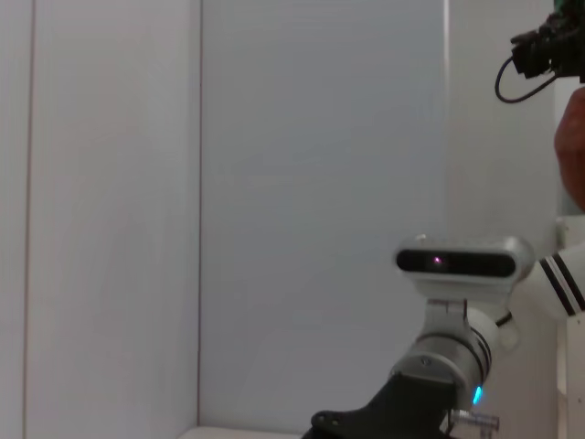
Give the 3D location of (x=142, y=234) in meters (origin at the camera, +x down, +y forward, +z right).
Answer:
(0.016, 0.719, -0.186)

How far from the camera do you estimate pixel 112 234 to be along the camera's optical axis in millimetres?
655

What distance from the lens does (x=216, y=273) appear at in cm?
88.9

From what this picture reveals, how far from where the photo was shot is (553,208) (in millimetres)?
1563

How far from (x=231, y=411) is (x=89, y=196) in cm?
43.7

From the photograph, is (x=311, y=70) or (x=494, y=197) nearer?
(x=311, y=70)

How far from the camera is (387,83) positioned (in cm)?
81.6

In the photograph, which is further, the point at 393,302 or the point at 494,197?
the point at 494,197

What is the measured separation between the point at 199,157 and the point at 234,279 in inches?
8.00

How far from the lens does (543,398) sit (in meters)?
1.593

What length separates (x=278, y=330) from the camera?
0.854 metres

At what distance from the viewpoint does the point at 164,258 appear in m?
0.778

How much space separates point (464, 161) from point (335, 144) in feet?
2.953

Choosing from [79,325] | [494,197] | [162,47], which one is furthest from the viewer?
[494,197]

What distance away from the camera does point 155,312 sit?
2.474 feet

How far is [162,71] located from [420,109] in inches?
14.46

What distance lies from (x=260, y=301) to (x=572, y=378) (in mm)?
1130

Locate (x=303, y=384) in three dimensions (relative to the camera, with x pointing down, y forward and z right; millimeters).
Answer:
(244, 839, 26)

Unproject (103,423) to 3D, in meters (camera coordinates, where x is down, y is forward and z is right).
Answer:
(0.230, 0.639, -0.207)

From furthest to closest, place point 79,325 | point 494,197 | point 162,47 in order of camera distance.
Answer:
1. point 494,197
2. point 162,47
3. point 79,325

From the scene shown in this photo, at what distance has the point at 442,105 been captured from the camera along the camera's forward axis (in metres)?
0.794

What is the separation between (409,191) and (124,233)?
39.8 centimetres

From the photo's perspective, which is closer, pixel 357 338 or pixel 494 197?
pixel 357 338
